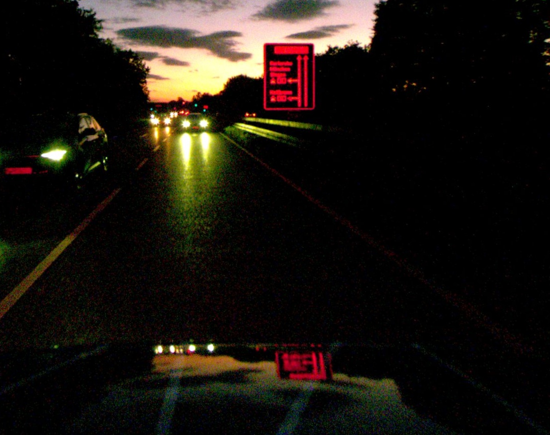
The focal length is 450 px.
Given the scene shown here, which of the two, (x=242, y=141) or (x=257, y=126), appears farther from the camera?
(x=257, y=126)

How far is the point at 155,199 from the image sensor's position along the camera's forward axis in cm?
861

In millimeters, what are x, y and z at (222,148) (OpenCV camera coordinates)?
(-2278, -2823, 19151)

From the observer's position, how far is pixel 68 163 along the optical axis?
8164mm

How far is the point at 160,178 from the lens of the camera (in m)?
11.1

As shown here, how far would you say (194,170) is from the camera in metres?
12.6

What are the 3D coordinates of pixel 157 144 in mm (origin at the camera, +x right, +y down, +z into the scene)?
(-5837, -3409, 21663)

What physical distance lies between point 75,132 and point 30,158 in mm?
1802

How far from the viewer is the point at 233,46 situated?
68.9ft

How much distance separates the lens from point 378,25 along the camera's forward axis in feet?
118

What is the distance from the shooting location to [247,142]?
18.8 meters

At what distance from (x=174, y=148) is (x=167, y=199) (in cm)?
1127

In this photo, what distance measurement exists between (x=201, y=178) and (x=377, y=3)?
101 ft

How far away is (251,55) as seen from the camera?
2124 cm

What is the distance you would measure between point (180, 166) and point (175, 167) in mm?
201

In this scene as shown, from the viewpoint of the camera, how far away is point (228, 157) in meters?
15.9

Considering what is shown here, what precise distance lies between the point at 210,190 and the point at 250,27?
1392 cm

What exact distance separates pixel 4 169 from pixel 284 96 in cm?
1634

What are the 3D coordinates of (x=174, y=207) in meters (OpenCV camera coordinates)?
(-1.77, -0.13, 7.89)
